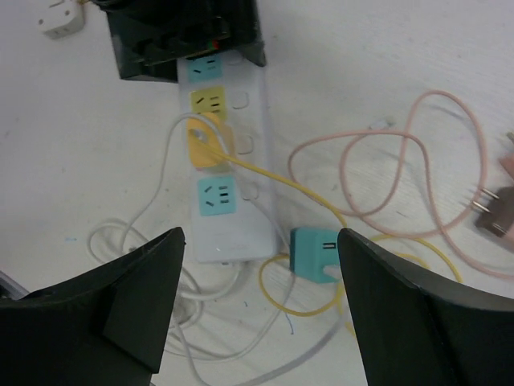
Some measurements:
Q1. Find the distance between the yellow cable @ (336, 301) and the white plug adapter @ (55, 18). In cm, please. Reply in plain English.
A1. The white plug adapter @ (55, 18) lies at a distance from the yellow cable @ (336, 301) of about 42.6 cm.

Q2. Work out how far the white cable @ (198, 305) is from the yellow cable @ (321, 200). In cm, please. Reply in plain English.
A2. The segment joining the white cable @ (198, 305) and the yellow cable @ (321, 200) has a length of 16.2 cm.

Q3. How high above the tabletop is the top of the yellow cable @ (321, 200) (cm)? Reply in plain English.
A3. The top of the yellow cable @ (321, 200) is 6.5 cm above the tabletop.

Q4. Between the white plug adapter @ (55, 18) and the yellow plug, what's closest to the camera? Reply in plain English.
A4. Of the white plug adapter @ (55, 18) and the yellow plug, nearest the camera position is the yellow plug.

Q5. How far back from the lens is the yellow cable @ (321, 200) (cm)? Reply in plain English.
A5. In this image, the depth of the yellow cable @ (321, 200) is roughly 29.6 cm.

